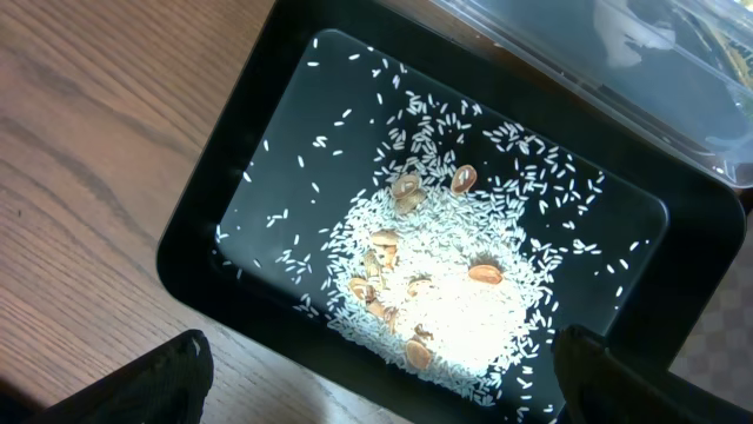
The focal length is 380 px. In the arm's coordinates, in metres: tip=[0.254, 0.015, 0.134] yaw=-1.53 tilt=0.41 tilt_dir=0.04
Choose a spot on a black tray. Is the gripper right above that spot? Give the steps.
Black tray: at (241, 300)
Going straight down, the gripper lands at: (377, 258)
Offset right in the picture ≈ -0.082 m
Offset up in the picture ≈ -0.027 m
Picture right, in the arm's axes = (cos(yaw), sin(yaw)) = (cos(-1.53), sin(-1.53)) = (0.041, -0.999)
Picture up, in the arm's axes = (-sin(yaw), cos(yaw)) = (0.999, 0.041)
Move = offset right × picture right + offset up × picture up = -0.082 × (0.041, -0.999) + (-0.027) × (0.999, 0.041) = (-0.030, 0.081) m
Goal = tip + move = (0.254, 0.015) + (-0.030, 0.081) = (0.224, 0.096) m
Length of the move = √((-0.030)² + 0.081²) = 0.086 m
Lined up (within 0.02 m)? 0.086 ≥ 0.02, so no
